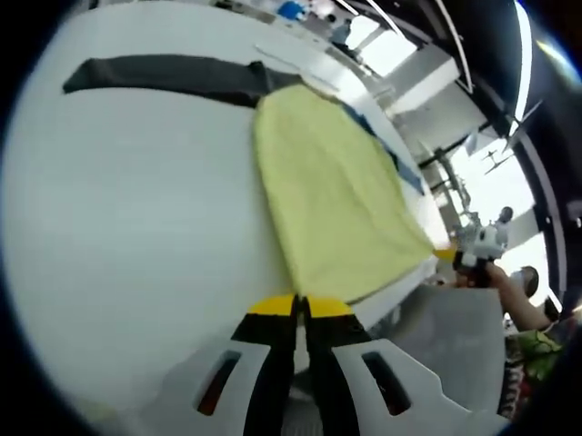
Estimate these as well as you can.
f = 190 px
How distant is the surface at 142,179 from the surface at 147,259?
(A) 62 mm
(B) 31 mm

A

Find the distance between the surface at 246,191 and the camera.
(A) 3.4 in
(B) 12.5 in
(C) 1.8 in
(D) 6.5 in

D

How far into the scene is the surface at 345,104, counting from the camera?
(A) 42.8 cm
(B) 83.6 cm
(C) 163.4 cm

A

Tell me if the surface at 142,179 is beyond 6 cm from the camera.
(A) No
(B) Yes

B

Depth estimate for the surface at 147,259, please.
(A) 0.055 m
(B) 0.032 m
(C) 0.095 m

C

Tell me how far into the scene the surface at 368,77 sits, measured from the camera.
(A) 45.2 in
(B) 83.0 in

B

